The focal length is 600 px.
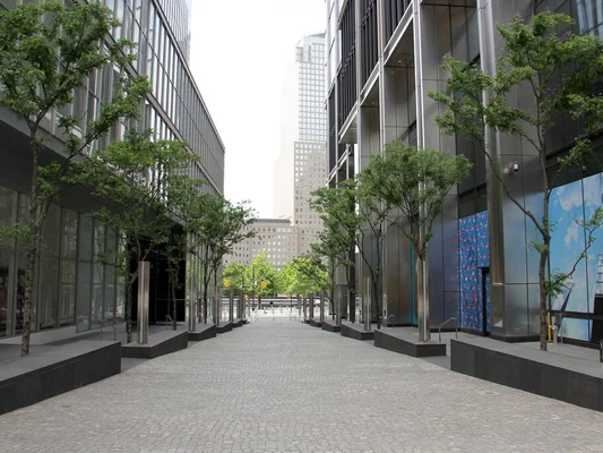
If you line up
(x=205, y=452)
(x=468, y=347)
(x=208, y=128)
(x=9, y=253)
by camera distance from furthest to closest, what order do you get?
(x=208, y=128) → (x=9, y=253) → (x=468, y=347) → (x=205, y=452)

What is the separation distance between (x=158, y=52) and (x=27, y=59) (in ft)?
66.7

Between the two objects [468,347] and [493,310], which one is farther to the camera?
[493,310]

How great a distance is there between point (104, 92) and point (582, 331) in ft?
57.9

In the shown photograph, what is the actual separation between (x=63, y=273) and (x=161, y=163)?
18.4 ft

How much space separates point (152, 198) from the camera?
1792 cm

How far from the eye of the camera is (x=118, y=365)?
12.0 meters

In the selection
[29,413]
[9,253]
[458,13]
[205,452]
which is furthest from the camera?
[458,13]

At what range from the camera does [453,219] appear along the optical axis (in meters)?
24.8

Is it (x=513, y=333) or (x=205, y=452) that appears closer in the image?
(x=205, y=452)

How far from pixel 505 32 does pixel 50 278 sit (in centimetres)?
1548

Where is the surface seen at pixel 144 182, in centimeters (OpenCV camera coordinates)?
(-534, -148, 2019)

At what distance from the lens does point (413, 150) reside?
19595mm

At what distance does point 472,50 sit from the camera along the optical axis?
24.0 meters

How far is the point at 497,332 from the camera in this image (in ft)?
59.5

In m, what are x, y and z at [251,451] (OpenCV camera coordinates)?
(-0.51, 2.29, 6.08)

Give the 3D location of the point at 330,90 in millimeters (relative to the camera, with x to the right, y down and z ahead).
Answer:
(2478, -11493, 50273)

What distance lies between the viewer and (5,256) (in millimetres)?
16415

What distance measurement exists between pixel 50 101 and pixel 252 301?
6203 cm

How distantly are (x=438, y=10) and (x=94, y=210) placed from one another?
1615cm

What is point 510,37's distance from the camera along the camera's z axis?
491 inches

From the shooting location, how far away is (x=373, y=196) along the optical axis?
2143cm

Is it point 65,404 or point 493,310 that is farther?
point 493,310
